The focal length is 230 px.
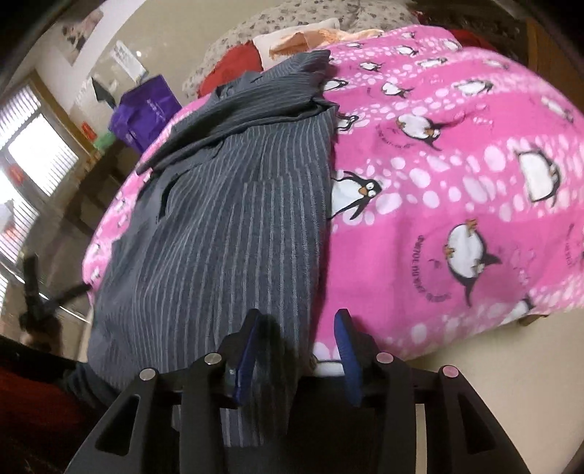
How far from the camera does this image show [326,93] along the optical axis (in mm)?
286

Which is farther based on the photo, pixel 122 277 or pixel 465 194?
pixel 122 277

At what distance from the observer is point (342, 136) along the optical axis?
0.215m

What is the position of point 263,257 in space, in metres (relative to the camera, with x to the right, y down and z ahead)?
(-0.020, -0.001, 0.150)

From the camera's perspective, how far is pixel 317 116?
0.253 m

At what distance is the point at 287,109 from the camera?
0.869ft

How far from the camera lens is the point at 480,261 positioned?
4.40 inches

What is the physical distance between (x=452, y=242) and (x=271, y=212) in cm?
13.0

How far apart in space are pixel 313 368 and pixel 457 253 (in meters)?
0.116

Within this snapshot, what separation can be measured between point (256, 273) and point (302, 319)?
42 millimetres

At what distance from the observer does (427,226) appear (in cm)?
12.7

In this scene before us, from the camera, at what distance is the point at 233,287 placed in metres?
0.143

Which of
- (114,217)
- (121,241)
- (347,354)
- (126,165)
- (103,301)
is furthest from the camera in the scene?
(126,165)

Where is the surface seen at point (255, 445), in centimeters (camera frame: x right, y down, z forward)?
(-2.1, 10.1, 8.9)

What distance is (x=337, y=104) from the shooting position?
0.787 feet

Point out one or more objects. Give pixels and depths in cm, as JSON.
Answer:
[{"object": "coat", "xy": [226, 226], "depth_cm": 16.7}, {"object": "blanket", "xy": [456, 182], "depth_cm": 12.6}]

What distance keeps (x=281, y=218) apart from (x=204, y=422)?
13.9 cm

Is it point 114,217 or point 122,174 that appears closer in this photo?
point 114,217
